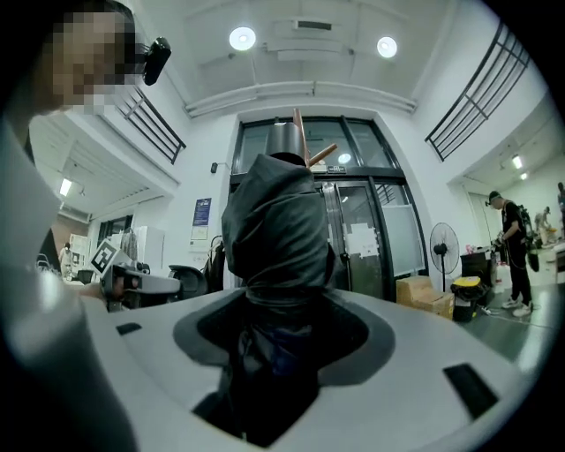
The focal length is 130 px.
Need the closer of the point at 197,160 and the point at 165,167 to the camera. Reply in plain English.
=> Between the point at 165,167 and the point at 197,160, the nearer to the camera turns out to be the point at 165,167.
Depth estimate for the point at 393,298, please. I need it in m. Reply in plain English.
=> The point at 393,298 has a depth from the camera of 1.49 m.
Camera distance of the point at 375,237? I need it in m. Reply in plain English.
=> The point at 375,237 appears at a camera distance of 1.84 m.
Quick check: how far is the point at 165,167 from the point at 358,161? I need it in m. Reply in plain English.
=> Straight-line distance, the point at 165,167 to the point at 358,161: 3.52 m.
